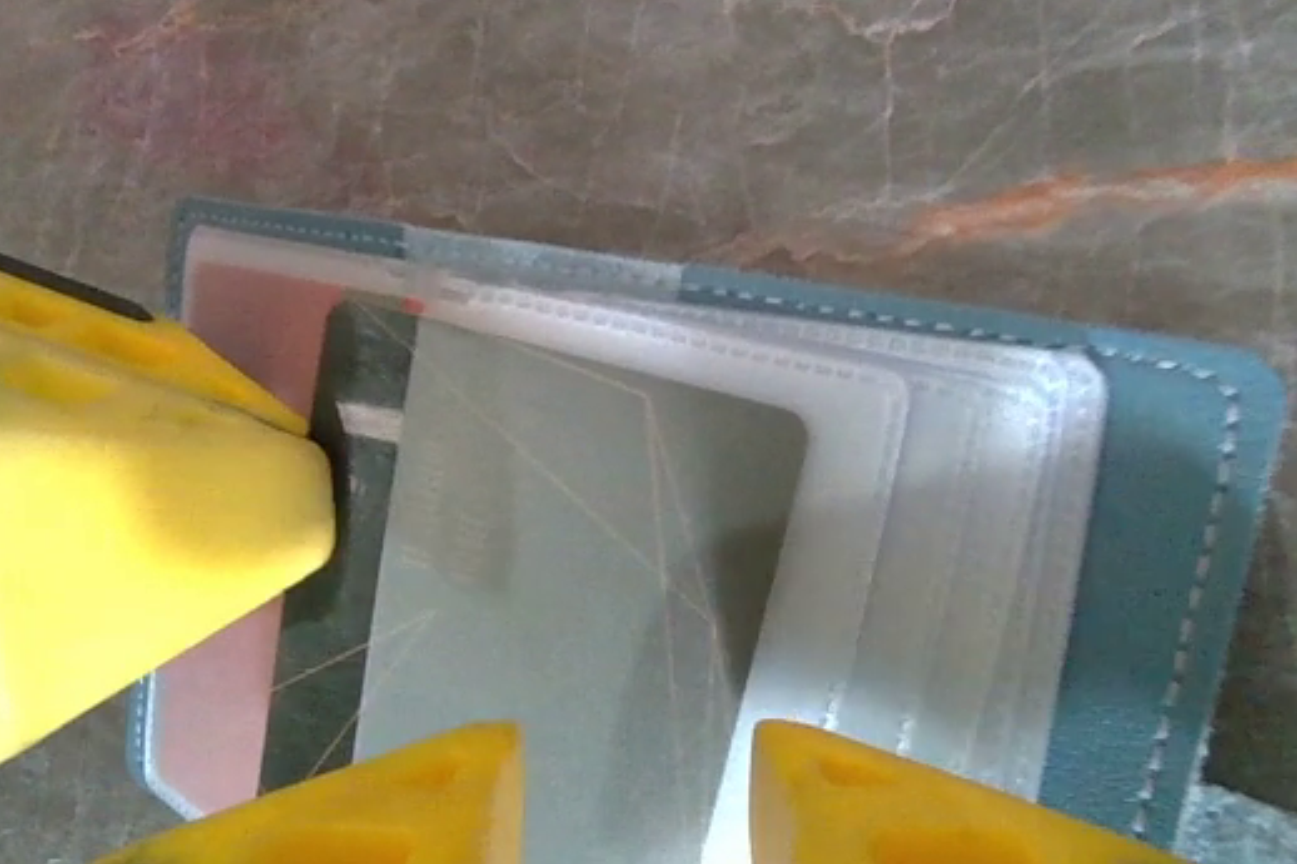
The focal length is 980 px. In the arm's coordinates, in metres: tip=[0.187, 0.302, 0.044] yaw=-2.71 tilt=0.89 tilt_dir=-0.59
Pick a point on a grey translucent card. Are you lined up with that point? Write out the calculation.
Grey translucent card: pixel (577, 584)
Spot straight below the gripper: (715, 756)
Offset right in the image ≈ -0.015 m
Offset up in the image ≈ 0.019 m
Image right, in the arm's axes = (cos(yaw), sin(yaw)) = (cos(-2.71), sin(-2.71)) = (-0.908, -0.418)
Image up, in the arm's axes = (-sin(yaw), cos(yaw)) = (0.418, -0.908)
Move = offset right × image right + offset up × image up = -0.015 × (-0.908, -0.418) + 0.019 × (0.418, -0.908) = (0.022, -0.011) m
Goal = tip + move = (0.187, 0.302) + (0.022, -0.011) = (0.209, 0.291) m
Length of the move = √(0.022² + (-0.011)²) = 0.025 m
Lined up (within 0.02 m)? 0.025 ≥ 0.02, so no
